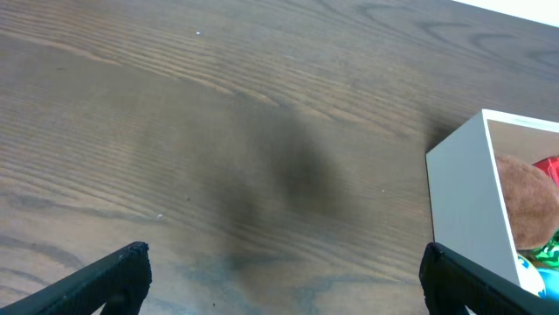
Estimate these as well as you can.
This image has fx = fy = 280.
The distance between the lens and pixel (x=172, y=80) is 14.7 inches.
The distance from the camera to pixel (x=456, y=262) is 3.0 inches.
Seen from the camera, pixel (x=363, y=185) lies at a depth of 13.4 inches.
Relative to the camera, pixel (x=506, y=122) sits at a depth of 11.1 inches.
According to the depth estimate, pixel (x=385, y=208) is 13.0 inches from the camera.
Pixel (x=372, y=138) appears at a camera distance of 14.6 inches.
